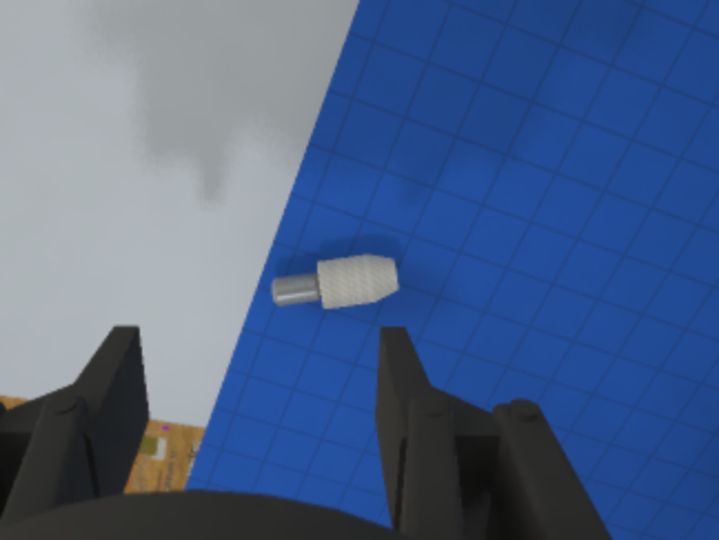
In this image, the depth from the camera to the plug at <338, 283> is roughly 18.9 cm.
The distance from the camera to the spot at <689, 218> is 20.5 cm.
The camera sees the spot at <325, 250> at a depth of 19.9 cm.
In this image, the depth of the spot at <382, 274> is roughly 19.1 cm.
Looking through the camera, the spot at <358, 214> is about 19.6 cm away.
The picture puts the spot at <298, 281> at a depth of 19.2 cm.
